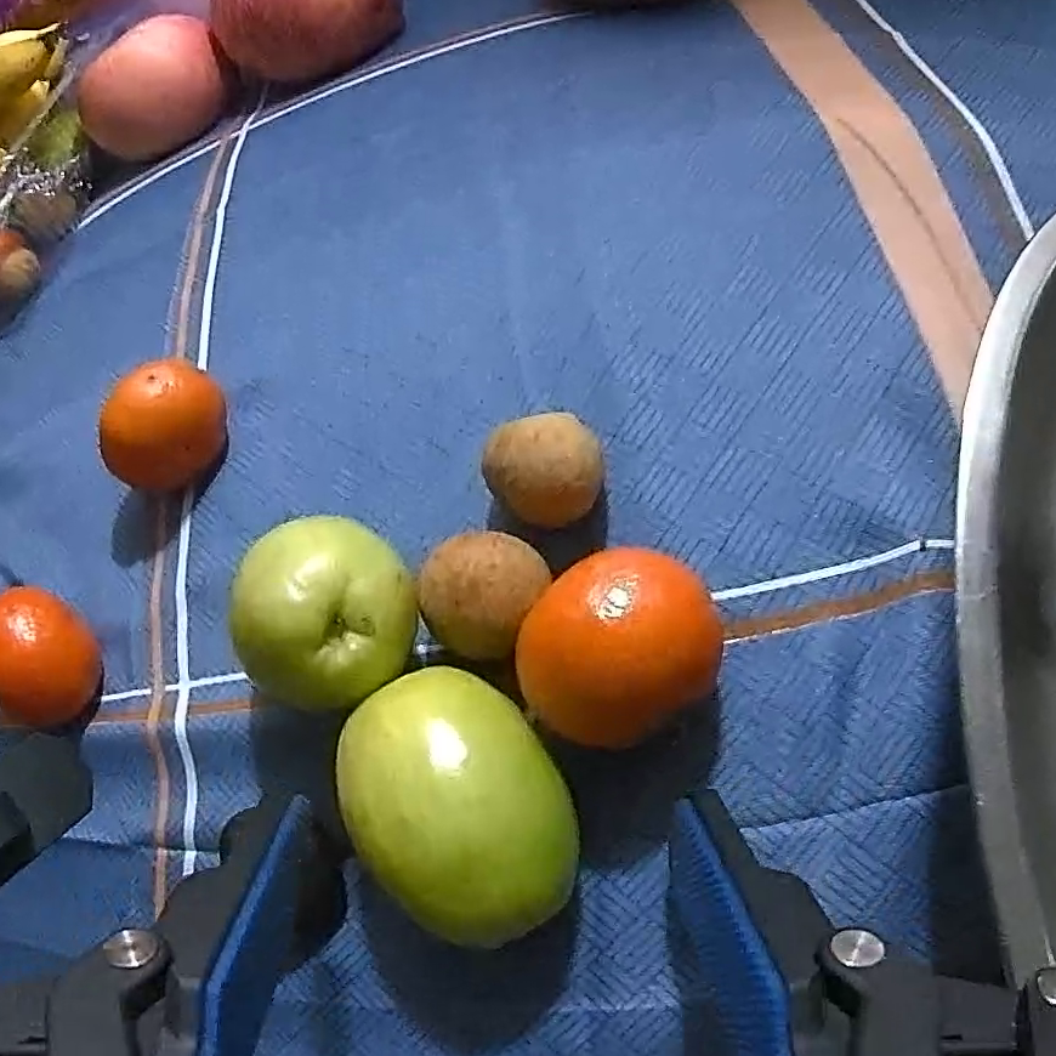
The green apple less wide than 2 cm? no
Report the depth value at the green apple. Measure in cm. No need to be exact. 13 cm
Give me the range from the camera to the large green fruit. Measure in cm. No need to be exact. 12 cm
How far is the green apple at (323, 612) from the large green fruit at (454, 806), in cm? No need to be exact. 4 cm
